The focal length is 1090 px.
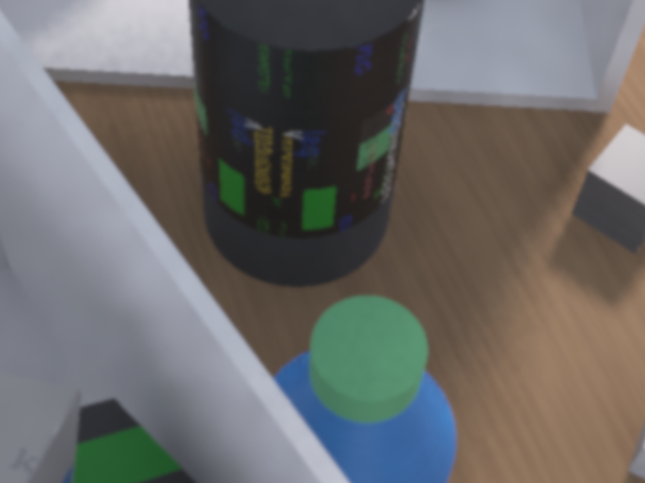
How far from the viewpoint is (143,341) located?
30.1 cm

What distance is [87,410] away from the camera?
13.16 inches

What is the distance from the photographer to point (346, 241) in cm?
47.2

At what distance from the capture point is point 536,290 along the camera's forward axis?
498 mm

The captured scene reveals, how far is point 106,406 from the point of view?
1.110 ft

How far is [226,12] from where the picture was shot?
1.188ft

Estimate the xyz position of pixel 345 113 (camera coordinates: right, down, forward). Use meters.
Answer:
(0.008, -0.047, 0.395)

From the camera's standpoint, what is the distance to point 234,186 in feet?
1.458

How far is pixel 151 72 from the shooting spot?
548 millimetres

